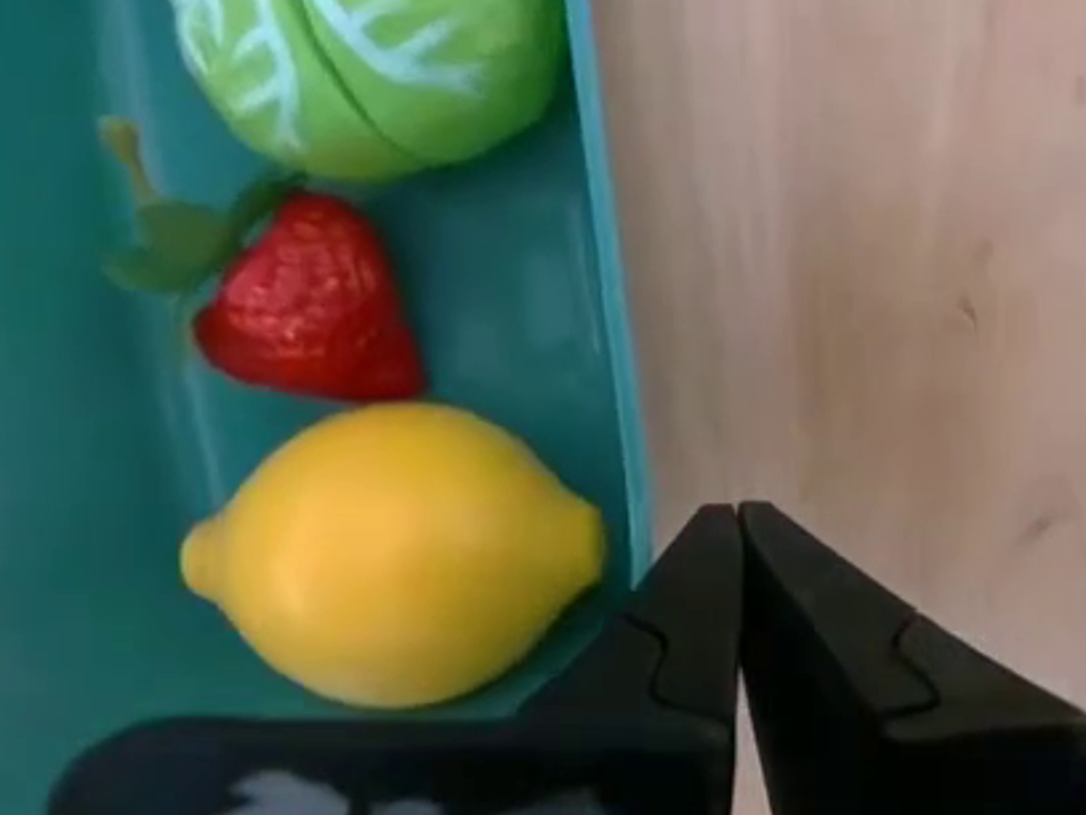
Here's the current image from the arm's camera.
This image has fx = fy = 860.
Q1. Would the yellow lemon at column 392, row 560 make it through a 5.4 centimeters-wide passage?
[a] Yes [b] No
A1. [a]

